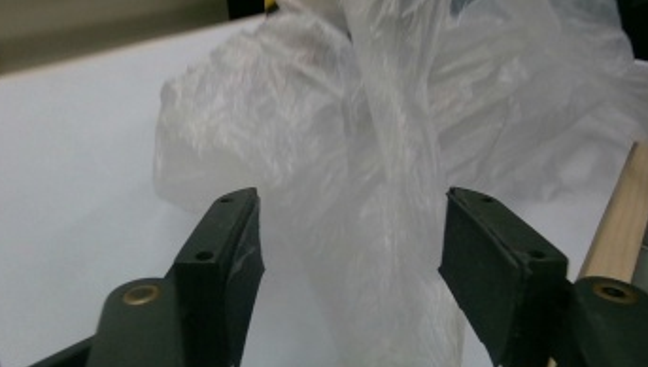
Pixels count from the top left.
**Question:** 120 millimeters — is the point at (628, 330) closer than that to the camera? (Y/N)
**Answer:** Y

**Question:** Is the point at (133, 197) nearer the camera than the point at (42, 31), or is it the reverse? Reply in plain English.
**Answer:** I'd say the point at (133, 197).

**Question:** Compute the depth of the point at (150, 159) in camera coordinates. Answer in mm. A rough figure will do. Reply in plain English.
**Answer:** Roughly 298 millimeters from the viewpoint.

